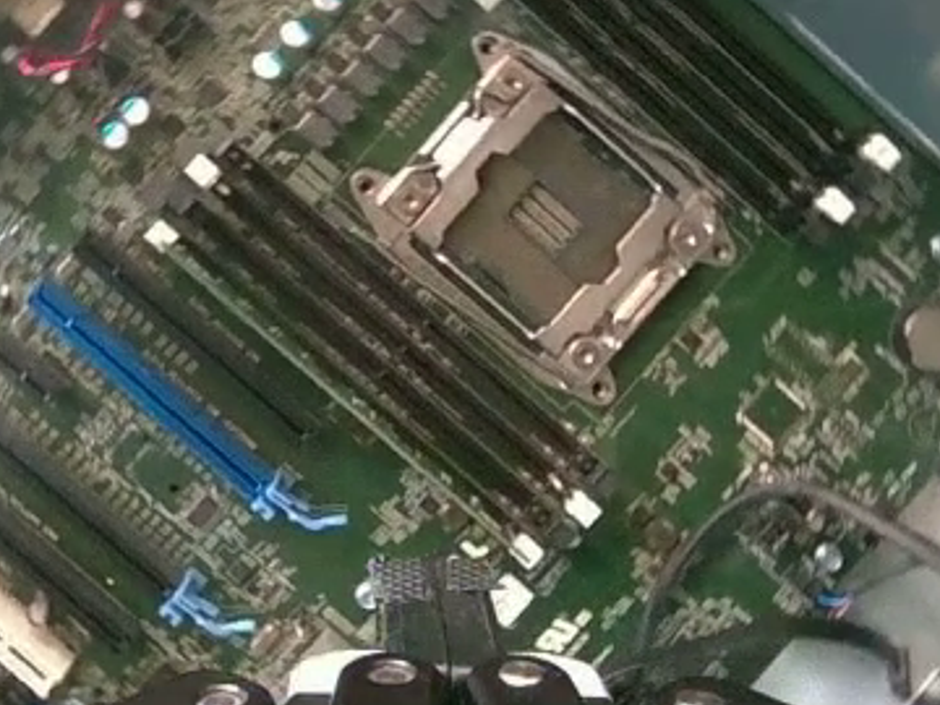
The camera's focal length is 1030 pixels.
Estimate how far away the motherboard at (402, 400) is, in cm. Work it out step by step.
Actual span ≈ 25.8 cm
Endpoints: (3, 40), (637, 613)
Span in the image = sqrt((637 - 3)^2 + (613 - 40)^2) = 855 px
Depth = focal length * actual span / span in the image = 1030 * 25.8 / 855 = 31.1 cm
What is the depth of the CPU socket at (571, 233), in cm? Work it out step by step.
Actual span ≈ 8.4 cm
Endpoints: (443, 126), (657, 305)
Span in the image = sqrt((657 - 443)^2 + (305 - 126)^2) = 279 px
Depth = focal length * actual span / span in the image = 1030 * 8.4 / 279 = 31.0 cm
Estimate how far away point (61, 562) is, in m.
0.308
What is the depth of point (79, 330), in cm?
30.3
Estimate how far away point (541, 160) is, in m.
0.312
